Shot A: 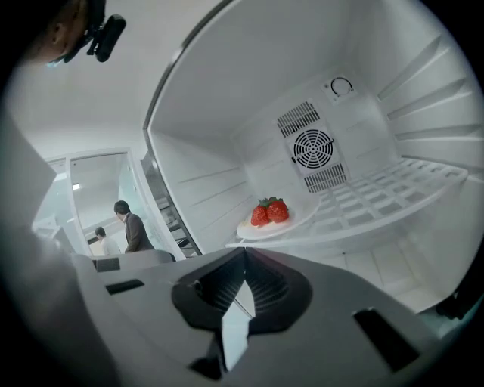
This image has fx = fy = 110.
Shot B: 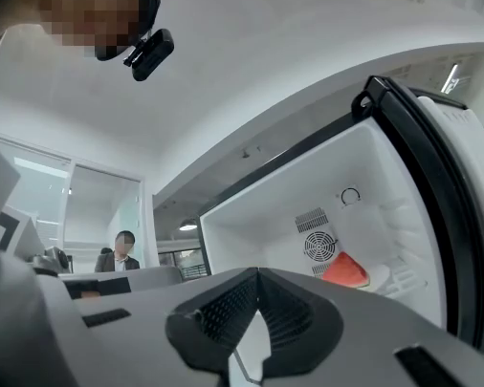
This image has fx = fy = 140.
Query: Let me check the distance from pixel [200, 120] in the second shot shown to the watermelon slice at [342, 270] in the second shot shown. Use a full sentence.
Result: From pixel [200, 120] in the second shot shown to the watermelon slice at [342, 270] in the second shot shown it is 189.2 centimeters.
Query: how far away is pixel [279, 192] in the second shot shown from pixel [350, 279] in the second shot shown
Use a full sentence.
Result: In the real scene, pixel [350, 279] in the second shot shown and pixel [279, 192] in the second shot shown are separated by 20.8 centimeters, point to point.
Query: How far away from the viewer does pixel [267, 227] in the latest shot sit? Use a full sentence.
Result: Relative to the camera, pixel [267, 227] in the latest shot sits at a depth of 43.4 centimeters.
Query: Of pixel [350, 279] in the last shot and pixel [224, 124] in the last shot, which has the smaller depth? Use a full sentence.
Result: Of pixel [224, 124] in the last shot and pixel [350, 279] in the last shot, the one nearer the lens is pixel [350, 279] in the last shot.
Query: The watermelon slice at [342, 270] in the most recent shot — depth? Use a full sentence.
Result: Relative to the camera, the watermelon slice at [342, 270] in the most recent shot sits at a depth of 20.3 centimeters.
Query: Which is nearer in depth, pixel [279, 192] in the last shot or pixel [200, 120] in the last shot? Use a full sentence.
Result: Depth-wise, of pixel [279, 192] in the last shot and pixel [200, 120] in the last shot, the nearer is pixel [279, 192] in the last shot.
